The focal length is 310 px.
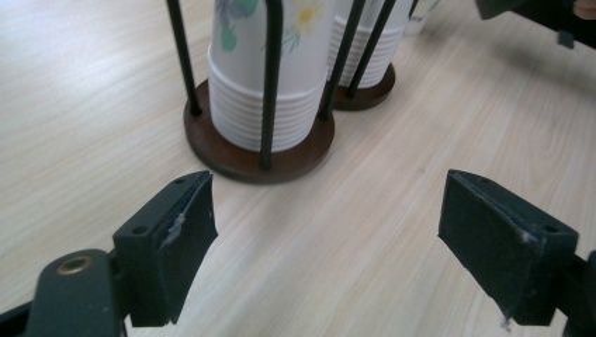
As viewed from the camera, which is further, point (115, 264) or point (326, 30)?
point (326, 30)

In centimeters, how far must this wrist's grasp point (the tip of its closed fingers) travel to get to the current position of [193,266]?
5.3

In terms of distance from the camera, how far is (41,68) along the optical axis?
0.22 metres

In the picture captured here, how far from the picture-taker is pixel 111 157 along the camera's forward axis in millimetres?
190

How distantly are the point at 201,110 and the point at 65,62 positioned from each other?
0.12 meters

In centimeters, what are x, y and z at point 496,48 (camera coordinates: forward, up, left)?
(37.8, 15.0, -24.8)

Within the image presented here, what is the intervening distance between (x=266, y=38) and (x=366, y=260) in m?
0.13

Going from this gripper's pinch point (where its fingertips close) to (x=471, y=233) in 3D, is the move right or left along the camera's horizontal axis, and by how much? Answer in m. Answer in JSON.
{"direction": "right", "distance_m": 0.037}

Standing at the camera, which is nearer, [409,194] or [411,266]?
[411,266]

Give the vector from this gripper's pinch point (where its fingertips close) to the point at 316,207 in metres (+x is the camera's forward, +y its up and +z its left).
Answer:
(0.082, -0.017, -0.002)

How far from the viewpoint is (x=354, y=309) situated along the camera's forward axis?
0.533ft

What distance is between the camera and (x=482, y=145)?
10.35 inches

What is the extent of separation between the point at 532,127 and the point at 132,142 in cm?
34.8

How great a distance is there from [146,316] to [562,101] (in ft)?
1.41

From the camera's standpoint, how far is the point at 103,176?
18.1 centimetres

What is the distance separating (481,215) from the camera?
0.08 meters

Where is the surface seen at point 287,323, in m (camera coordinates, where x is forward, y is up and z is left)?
(0.152, -0.078, 0.005)

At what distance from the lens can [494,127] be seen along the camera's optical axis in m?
0.28

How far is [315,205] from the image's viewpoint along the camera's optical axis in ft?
0.64

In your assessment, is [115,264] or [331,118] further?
[331,118]

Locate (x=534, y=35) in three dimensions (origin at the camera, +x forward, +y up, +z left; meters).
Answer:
(0.423, 0.186, -0.330)

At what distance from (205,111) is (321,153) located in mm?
85

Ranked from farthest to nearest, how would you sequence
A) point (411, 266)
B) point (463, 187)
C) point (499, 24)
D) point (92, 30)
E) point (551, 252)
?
point (499, 24) → point (92, 30) → point (411, 266) → point (463, 187) → point (551, 252)

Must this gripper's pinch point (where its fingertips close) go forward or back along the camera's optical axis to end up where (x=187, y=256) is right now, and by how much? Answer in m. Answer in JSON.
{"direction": "back", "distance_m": 0.035}

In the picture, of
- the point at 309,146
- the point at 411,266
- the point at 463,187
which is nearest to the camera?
the point at 463,187

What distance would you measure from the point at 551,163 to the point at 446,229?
0.25m

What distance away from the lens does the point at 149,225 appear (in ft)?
0.22
